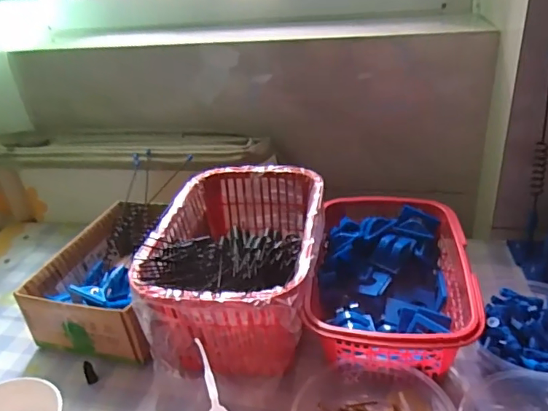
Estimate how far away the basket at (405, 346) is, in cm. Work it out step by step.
Endpoints: (302, 306), (484, 306)
Real span ≈ 17.9 cm
Span in pixels = 484 - 302 = 182 px
Focal length ≈ 480 px
Depth = focal length · real span / span in pixels = 480 · 17.9 / 182 = 47.2 cm
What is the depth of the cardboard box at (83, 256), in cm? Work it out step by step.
Endpoints: (118, 201), (118, 358)
Real span ≈ 17.3 cm
Span in pixels = 358 - 201 = 157 px
Depth = focal length · real span / span in pixels = 480 · 17.3 / 157 = 52.9 cm
